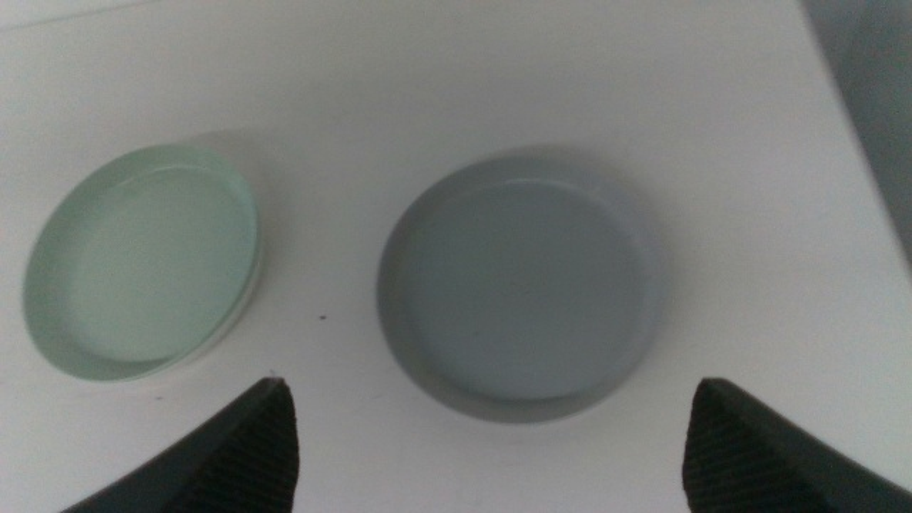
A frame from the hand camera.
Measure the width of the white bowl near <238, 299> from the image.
around 7.1 inches
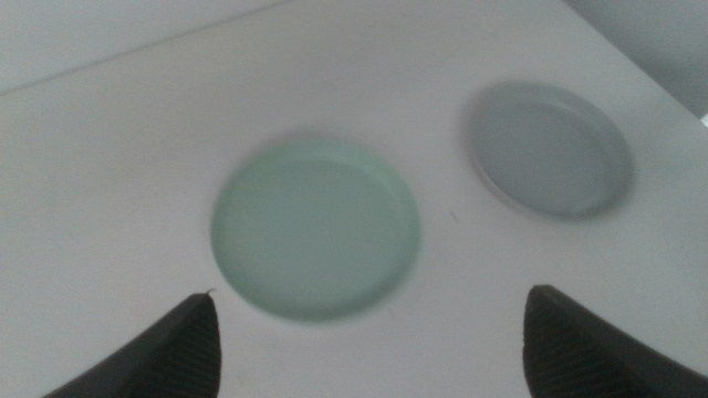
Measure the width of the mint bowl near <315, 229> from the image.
around 7.8 inches
